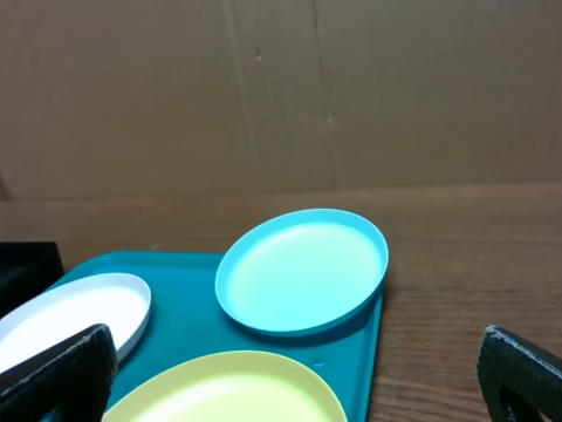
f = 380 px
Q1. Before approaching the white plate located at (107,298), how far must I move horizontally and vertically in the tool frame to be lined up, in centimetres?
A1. left 22.1 centimetres / down 20.6 centimetres

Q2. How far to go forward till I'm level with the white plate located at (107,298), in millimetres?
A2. roughly 285 millimetres

